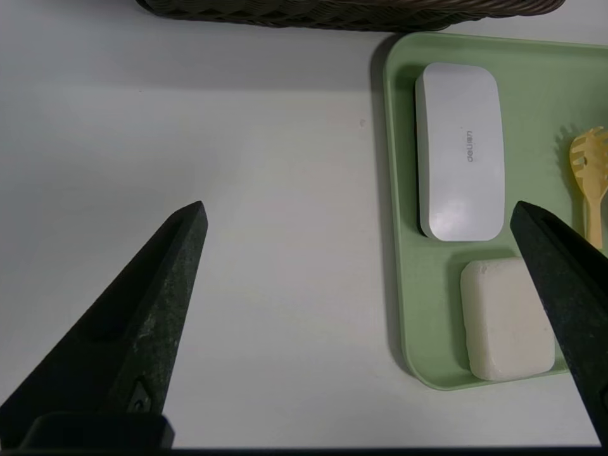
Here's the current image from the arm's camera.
To move the soap block at <510, 334> farther from the frame's centre, would a left or right pan of the camera help?
left
If you read the photo like a line of English text, does the soap block at <510, 334> come before or after the middle?
after
Suppose another picture is butted against this photo's left edge. Is the green tray at <575, 87> nearer that shared border than the opposite edge?
no
